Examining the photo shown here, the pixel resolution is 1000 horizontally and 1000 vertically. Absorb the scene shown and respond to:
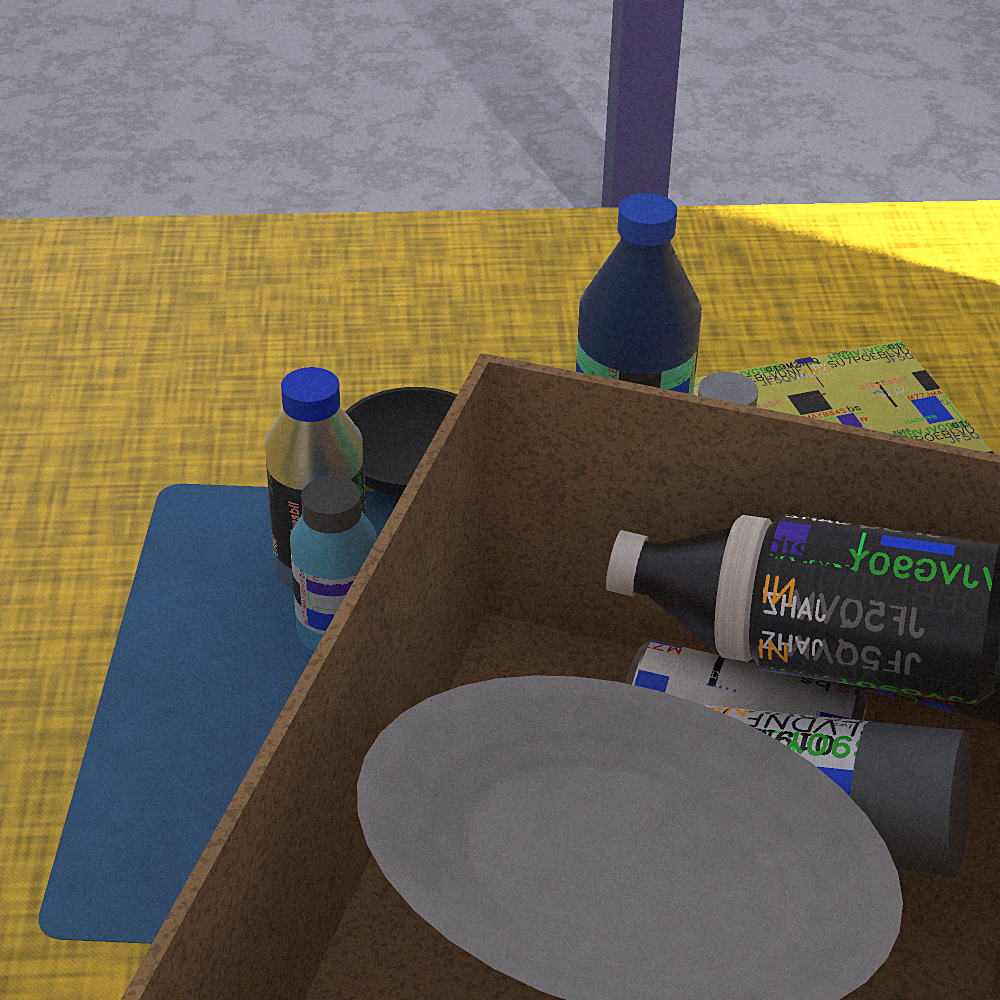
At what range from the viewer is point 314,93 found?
8.975 feet

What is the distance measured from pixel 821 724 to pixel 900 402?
1.331 feet

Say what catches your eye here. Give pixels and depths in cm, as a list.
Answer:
- plate (627, 845): 72.7 cm
- jar (862, 606): 78.0 cm

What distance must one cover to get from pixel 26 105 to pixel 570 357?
1724mm

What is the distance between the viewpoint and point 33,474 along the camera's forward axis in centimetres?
110.6

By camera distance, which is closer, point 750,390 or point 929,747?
point 929,747

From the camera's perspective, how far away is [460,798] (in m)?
0.729

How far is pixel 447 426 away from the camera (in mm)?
869

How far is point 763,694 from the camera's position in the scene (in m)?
0.870

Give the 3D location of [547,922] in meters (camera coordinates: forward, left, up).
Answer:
(0.676, -0.017, -0.152)

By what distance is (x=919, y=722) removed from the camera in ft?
3.146

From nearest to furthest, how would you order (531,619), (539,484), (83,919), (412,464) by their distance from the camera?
(83,919) → (539,484) → (531,619) → (412,464)

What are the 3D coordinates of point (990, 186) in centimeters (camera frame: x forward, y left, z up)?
(256.2, -66.9, 42.7)

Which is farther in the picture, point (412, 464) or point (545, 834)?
point (412, 464)

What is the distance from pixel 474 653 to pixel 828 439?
231mm

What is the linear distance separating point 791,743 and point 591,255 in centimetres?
58.1

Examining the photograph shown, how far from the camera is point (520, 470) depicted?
94.5 centimetres

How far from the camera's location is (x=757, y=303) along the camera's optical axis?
1254mm
